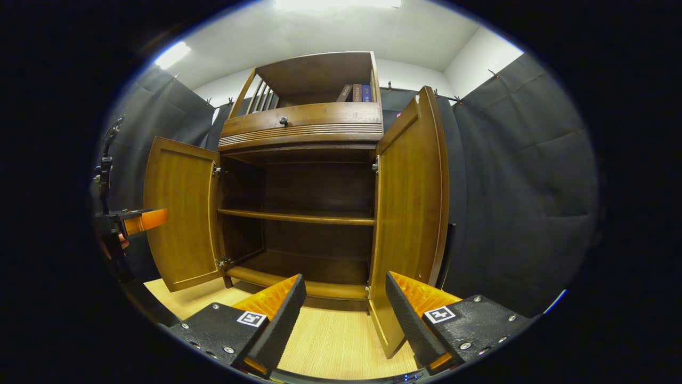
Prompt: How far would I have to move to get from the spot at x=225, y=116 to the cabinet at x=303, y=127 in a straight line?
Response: ~1.105 m

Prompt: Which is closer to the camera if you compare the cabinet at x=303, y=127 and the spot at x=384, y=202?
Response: The spot at x=384, y=202, by the look of it.

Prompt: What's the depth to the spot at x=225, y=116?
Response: Its depth is about 0.998 m.

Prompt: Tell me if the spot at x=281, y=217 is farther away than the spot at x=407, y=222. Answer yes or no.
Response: yes

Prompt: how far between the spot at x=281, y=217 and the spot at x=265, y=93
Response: Roughly 0.910 m in a straight line.

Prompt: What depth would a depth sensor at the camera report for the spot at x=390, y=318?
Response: The depth is 0.240 m.

